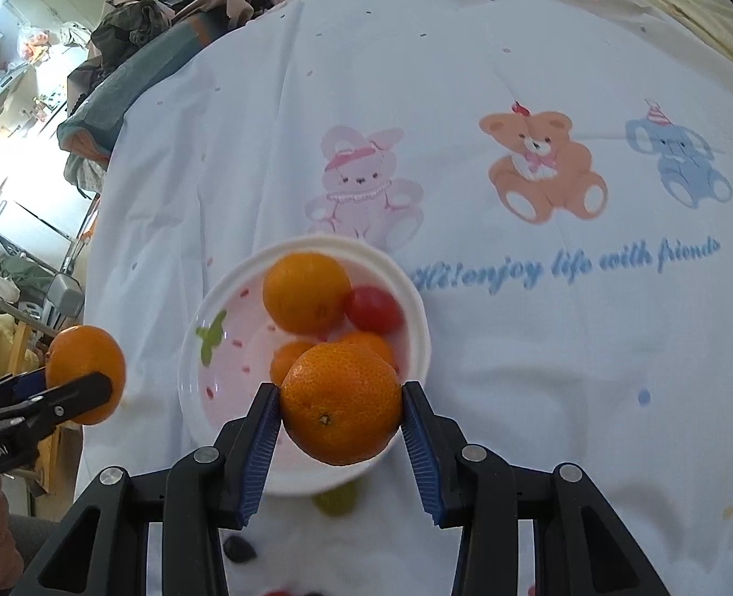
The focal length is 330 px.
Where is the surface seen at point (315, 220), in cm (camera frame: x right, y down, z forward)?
(-4.6, -7.1, 29.8)

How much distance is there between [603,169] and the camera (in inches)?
8.49

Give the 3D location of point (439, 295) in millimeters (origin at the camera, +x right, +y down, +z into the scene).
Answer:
(52, -2, 231)

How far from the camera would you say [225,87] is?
1.448ft

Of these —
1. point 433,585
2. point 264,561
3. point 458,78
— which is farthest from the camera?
point 458,78

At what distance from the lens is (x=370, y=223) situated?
0.907 ft

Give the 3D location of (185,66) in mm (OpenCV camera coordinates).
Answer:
(-337, -453, 458)

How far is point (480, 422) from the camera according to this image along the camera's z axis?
0.18 metres

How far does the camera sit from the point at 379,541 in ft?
0.56

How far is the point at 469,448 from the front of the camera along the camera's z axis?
78 millimetres

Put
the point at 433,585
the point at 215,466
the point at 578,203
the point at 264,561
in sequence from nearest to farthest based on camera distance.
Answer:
the point at 215,466
the point at 433,585
the point at 264,561
the point at 578,203

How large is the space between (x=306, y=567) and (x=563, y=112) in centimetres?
44.2

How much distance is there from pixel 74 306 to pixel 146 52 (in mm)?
1565

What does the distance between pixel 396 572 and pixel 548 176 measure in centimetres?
30.9

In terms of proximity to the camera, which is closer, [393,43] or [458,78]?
[458,78]

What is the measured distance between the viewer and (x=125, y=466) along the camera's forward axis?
22.5cm

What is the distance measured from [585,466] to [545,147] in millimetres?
249

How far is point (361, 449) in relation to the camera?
0.10m

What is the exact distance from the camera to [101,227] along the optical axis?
34.5 cm

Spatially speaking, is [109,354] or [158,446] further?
[158,446]

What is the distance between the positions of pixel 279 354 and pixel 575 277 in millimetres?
209

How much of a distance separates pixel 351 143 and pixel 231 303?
199mm
